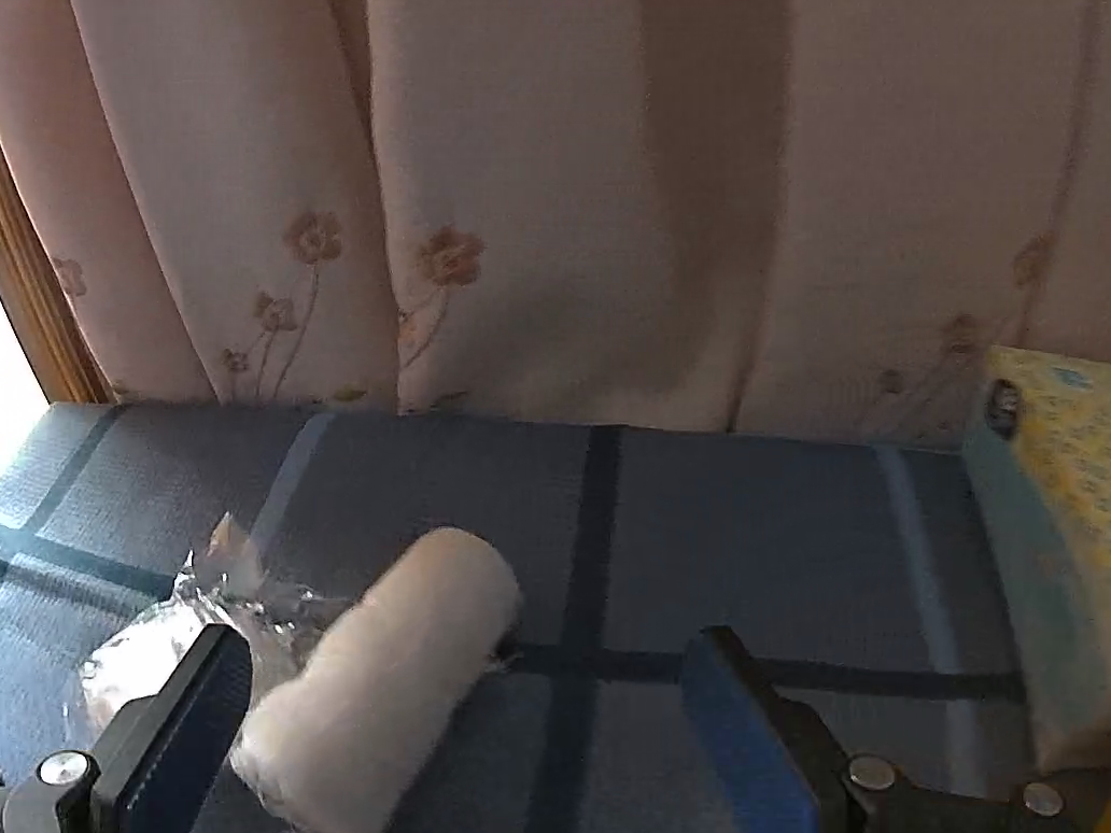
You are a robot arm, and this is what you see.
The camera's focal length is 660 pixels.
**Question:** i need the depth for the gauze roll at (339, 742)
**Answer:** 12.5 centimetres

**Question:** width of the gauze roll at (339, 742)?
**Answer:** 3.3 centimetres

